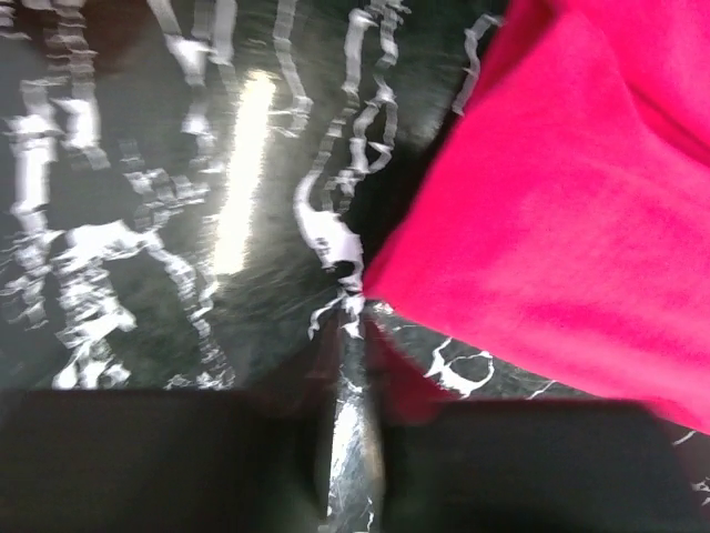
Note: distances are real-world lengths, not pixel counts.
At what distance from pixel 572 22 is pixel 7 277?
20.6 cm

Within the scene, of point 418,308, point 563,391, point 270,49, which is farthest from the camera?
point 563,391

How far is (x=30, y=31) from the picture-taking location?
127mm

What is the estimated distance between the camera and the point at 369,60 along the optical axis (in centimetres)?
13.0

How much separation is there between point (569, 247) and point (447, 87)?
0.214 ft

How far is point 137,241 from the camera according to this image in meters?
0.153

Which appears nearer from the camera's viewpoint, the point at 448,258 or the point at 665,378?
the point at 448,258

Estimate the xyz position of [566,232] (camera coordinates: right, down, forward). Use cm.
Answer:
(6.8, -1.2, 14.0)

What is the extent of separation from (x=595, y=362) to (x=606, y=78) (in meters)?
0.099

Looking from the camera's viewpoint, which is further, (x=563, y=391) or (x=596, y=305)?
(x=563, y=391)

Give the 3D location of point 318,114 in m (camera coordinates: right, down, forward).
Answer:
(-0.012, -0.049, 0.136)

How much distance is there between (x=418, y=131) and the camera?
0.452 ft

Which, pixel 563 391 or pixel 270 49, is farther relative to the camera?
pixel 563 391

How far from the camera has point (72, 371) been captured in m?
0.175

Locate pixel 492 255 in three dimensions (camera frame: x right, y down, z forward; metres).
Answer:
(0.044, -0.005, 0.142)

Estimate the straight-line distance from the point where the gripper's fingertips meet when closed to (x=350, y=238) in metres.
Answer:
0.031

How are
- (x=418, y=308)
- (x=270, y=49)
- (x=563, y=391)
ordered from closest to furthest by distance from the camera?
1. (x=270, y=49)
2. (x=418, y=308)
3. (x=563, y=391)

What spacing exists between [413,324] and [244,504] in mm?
111

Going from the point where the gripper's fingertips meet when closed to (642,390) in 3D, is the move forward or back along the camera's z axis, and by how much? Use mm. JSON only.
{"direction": "forward", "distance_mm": 20}

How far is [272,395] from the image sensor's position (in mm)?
81

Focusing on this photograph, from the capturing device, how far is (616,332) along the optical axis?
15.6 cm

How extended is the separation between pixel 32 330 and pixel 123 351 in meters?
0.035

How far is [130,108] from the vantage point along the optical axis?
13.5 centimetres

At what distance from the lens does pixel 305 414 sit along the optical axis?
10.2 centimetres

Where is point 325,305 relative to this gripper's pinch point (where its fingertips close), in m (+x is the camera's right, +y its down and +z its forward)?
(-0.010, -0.006, 0.014)

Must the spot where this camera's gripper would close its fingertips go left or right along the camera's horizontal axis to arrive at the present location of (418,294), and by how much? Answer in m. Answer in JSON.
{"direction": "right", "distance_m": 0.023}

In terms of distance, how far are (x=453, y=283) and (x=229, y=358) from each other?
3.65 inches
